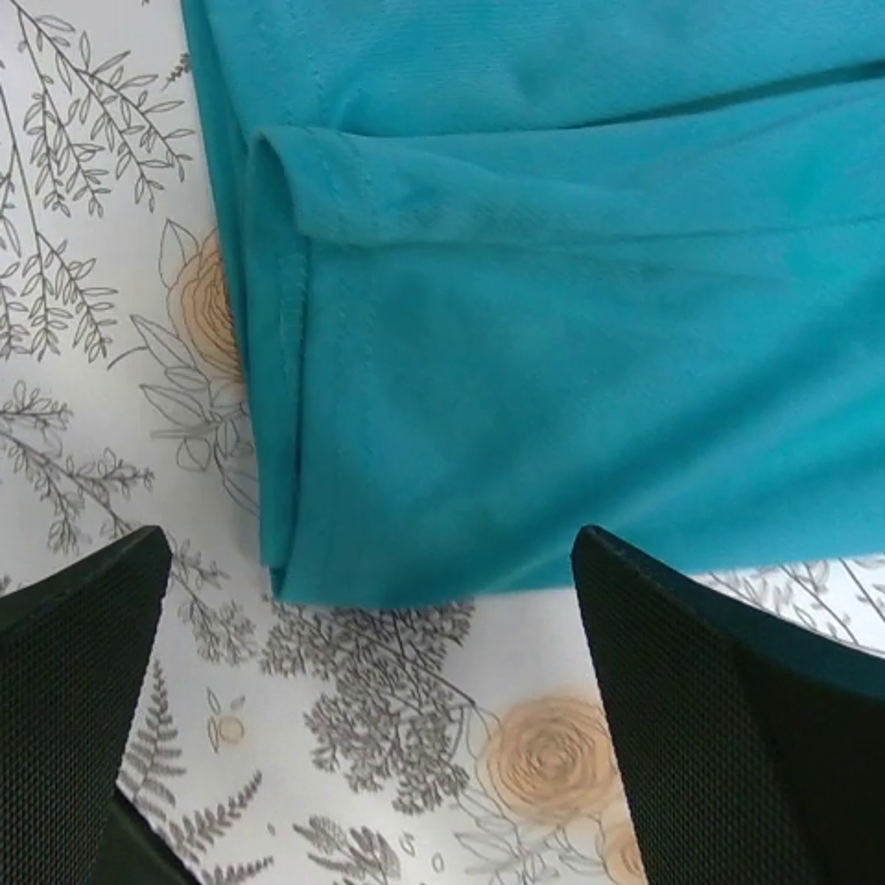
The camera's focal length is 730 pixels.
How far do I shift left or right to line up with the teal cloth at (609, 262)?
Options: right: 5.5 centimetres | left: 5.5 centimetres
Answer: right: 5.5 centimetres
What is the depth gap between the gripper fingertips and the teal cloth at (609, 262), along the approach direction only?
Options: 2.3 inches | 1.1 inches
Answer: 2.3 inches
